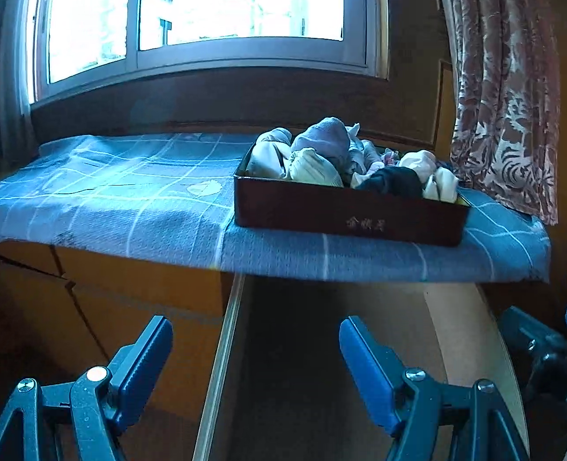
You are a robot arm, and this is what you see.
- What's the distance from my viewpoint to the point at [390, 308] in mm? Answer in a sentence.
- The camera is 411 mm from the point at [390, 308].
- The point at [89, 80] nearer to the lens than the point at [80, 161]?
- no
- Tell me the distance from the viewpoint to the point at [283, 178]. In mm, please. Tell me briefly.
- Roughly 348 mm.
